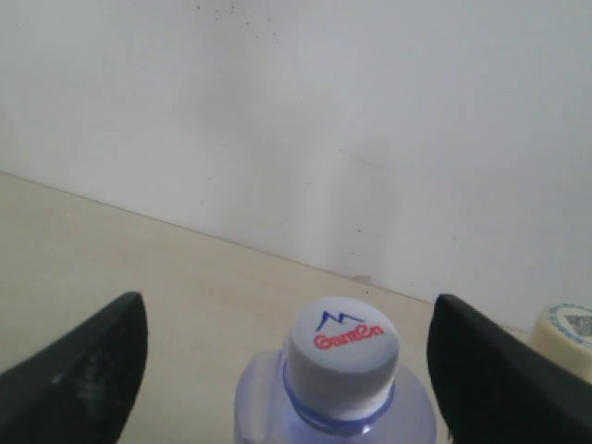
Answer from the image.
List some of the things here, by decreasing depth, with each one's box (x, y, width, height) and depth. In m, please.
1. beige bottle cap: [528, 303, 64, 81], 0.158 m
2. plastic water bottle: [234, 297, 202, 147], 0.122 m

